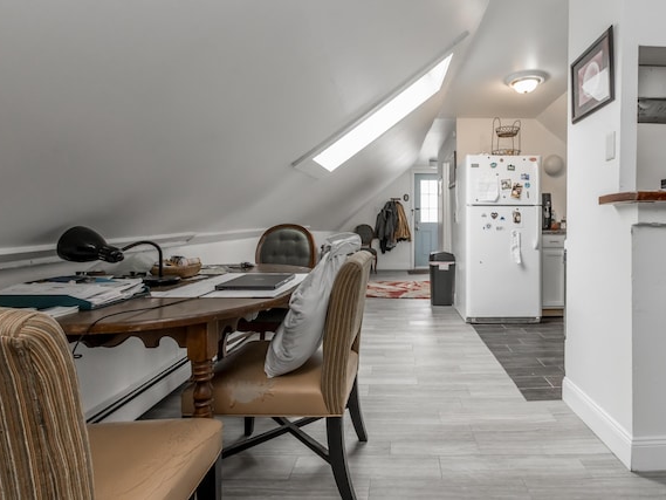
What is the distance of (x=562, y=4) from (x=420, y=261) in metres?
6.39

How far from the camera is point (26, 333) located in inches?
17.0

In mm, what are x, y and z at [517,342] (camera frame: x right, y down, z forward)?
(1462, 732, 3333)

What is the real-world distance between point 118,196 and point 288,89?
865 mm

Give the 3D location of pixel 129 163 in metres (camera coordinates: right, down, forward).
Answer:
(-0.72, -0.31, 1.45)

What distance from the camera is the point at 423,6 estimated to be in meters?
2.03

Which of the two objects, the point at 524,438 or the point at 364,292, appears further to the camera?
the point at 524,438

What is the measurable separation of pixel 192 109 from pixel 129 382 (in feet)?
4.28

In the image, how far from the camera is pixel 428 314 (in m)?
4.34

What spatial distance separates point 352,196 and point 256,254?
3.33 meters

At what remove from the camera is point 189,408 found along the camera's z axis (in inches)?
46.4

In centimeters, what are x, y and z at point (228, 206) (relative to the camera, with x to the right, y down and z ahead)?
(-67, -28, 265)

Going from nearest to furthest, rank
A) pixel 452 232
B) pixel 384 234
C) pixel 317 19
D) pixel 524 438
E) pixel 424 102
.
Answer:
pixel 317 19 → pixel 524 438 → pixel 424 102 → pixel 452 232 → pixel 384 234

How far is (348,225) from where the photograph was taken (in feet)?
27.4

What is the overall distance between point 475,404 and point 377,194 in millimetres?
6387

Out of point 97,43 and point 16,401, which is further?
point 97,43

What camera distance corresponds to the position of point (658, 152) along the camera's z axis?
2249mm

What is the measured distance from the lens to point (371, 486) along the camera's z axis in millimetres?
1512

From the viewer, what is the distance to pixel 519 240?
3.92 metres

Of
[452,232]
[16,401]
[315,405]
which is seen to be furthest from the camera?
[452,232]

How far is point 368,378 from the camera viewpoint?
8.38ft

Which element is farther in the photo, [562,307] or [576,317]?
[562,307]

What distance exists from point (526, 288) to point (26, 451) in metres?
4.11
